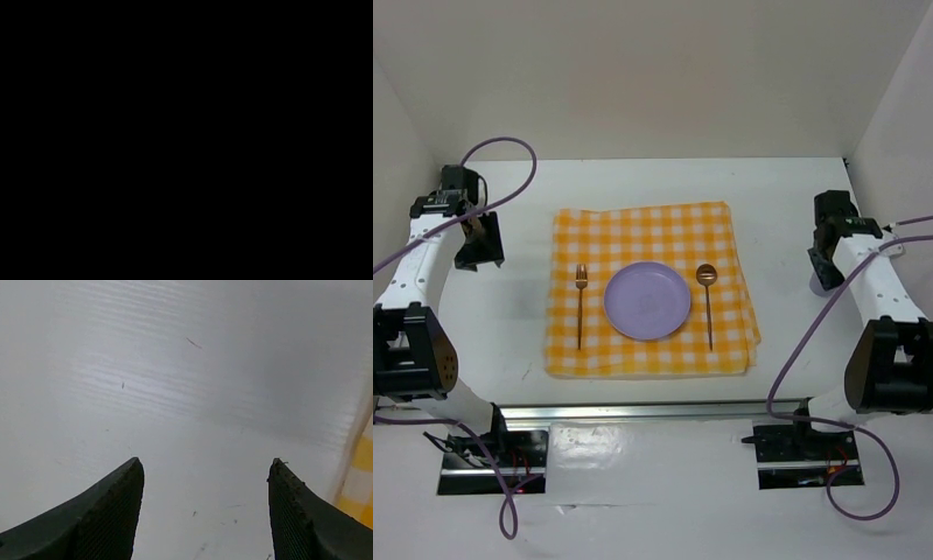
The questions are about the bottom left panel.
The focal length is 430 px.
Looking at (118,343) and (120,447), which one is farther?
(120,447)

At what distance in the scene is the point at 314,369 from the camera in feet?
0.88

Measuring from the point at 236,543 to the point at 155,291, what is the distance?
20.1 centimetres

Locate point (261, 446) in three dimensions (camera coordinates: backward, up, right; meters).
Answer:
(-0.298, -0.018, 0.052)

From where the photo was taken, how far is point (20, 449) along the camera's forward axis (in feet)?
1.06

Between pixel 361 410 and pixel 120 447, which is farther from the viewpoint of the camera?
pixel 120 447

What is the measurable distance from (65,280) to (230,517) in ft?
0.66

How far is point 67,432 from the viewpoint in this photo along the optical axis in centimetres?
31.2

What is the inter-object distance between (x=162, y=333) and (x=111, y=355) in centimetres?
3.7

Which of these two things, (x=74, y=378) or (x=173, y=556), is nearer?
(x=74, y=378)

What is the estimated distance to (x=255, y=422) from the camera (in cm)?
29.0

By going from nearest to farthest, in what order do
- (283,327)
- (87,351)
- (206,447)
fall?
(283,327) → (87,351) → (206,447)

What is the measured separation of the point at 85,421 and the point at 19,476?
7.6cm

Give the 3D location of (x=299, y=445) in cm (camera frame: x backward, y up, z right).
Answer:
(-29.4, -1.7, 7.8)

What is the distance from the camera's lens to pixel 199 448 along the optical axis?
305 millimetres

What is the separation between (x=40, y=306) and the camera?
0.893 feet

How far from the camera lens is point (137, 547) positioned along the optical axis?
35.5cm

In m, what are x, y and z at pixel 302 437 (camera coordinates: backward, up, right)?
(-0.291, -0.012, 0.079)

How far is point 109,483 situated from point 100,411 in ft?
0.61

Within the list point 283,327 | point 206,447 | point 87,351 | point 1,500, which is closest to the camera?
point 283,327

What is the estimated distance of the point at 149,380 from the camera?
286 mm

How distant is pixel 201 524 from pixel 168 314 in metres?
0.16

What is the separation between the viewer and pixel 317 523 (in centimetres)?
8.8
